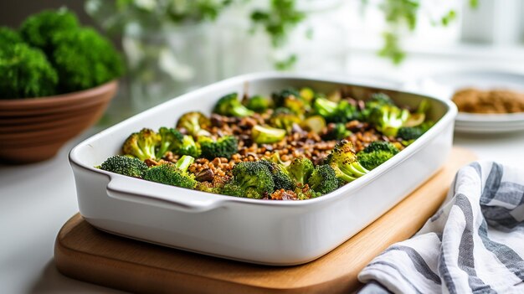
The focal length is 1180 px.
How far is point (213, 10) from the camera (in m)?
1.467
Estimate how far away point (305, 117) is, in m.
1.267
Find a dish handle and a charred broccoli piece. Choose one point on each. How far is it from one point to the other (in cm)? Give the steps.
Dish handle: pixel (161, 195), depth: about 93.0 cm
Charred broccoli piece: pixel (172, 173), depth: about 101.1 cm
Offset across the image: about 1.6 cm
Depth offset = 101.1 - 93.0 = 8.1 cm
Total distance = sqrt(offset across the image^2 + depth offset^2) = sqrt(1.6^2 + 8.1^2) = 8.3 cm
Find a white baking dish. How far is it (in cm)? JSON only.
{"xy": [240, 214], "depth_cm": 93.6}
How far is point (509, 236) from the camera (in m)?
1.072
